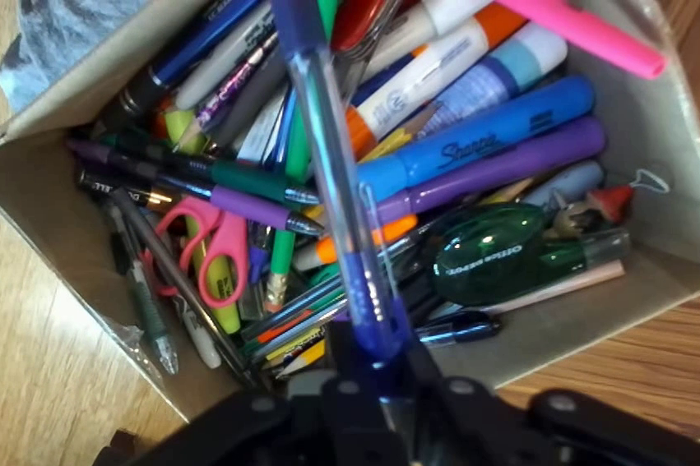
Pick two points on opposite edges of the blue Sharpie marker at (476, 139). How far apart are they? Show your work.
Real size: about 1.8 cm
Endpoints: (467, 118), (484, 157)
Apparent size = sqrt((484 - 467)^2 + (157 - 118)^2) = 43 px
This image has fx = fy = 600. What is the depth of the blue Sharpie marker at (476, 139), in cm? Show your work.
Distance from the camera = focal length * real size / apparent size = 600 * 1.8 / 43 = 25.1 cm
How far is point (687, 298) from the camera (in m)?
0.23
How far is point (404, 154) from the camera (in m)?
0.25
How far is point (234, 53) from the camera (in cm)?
24.6
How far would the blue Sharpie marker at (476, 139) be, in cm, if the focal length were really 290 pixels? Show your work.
Distance from the camera = focal length * real size / apparent size = 290 * 1.8 / 43 = 12.1 cm
